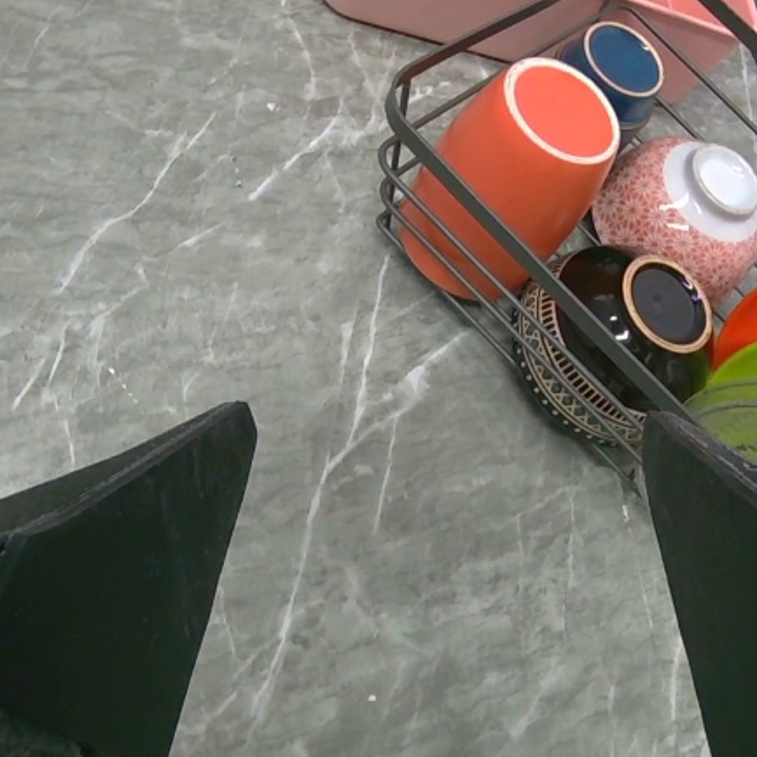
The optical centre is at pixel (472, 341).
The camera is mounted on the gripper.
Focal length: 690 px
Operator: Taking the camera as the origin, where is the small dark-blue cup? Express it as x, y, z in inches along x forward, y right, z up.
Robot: (14.3, 2.9, 6.1)
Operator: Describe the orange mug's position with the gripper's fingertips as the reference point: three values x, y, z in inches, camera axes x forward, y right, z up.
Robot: (5.1, 1.2, 3.9)
